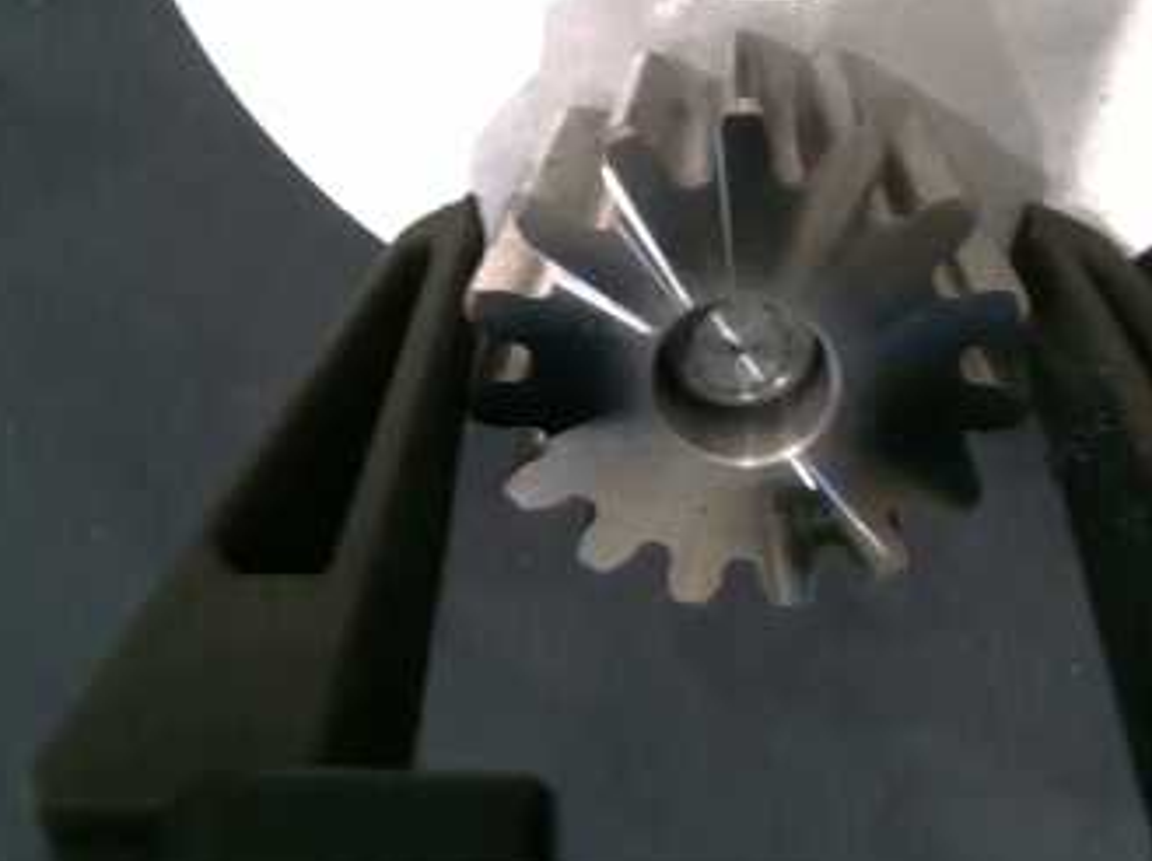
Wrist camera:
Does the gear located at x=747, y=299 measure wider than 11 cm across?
nope
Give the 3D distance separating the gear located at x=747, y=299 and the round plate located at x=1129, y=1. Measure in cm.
around 5.6 cm
